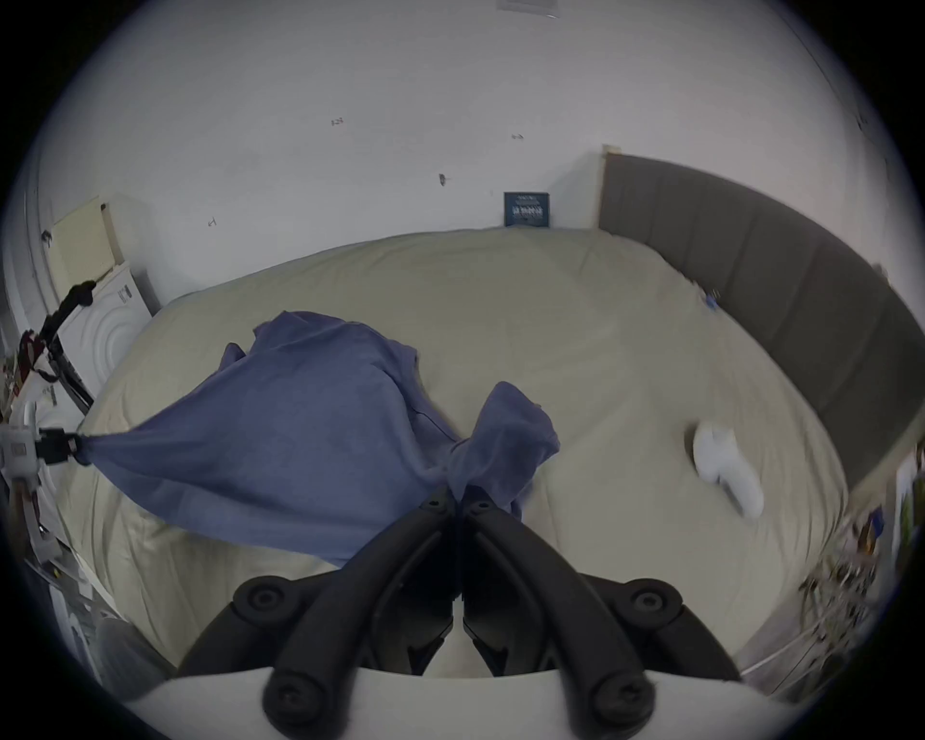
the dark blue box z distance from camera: 36 inches
